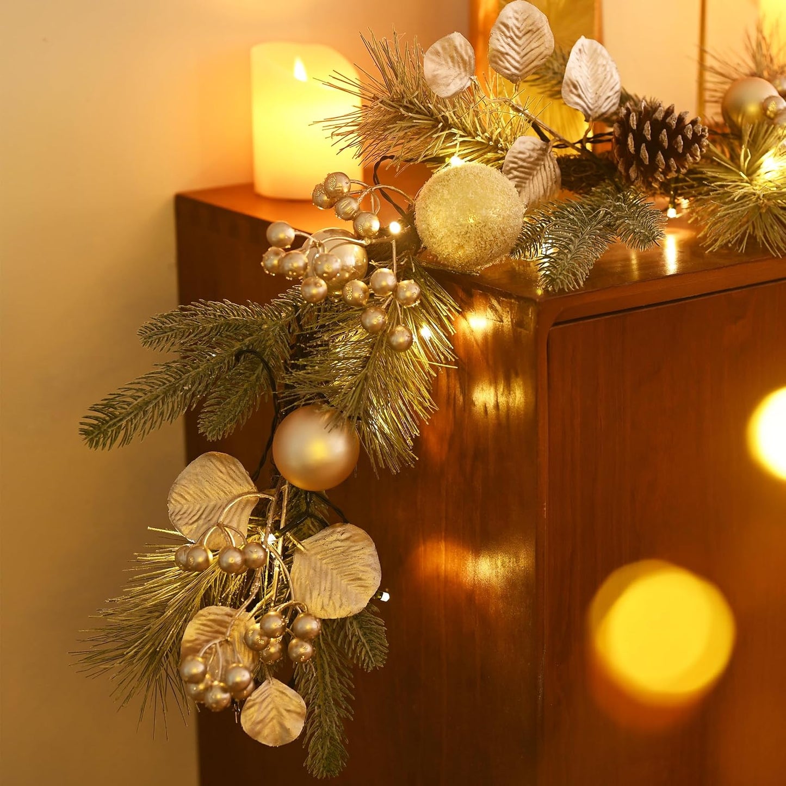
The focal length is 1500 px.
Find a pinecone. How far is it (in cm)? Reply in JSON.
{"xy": [655, 143], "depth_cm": 104.6}
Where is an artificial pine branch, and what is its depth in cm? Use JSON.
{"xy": [198, 369], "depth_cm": 102.4}
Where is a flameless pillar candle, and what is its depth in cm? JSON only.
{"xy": [295, 118], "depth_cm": 124.1}
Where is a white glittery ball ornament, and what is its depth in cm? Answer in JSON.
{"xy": [468, 216], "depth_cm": 94.8}
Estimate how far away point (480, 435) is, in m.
1.00
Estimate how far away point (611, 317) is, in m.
0.96
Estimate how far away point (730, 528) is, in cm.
106.5
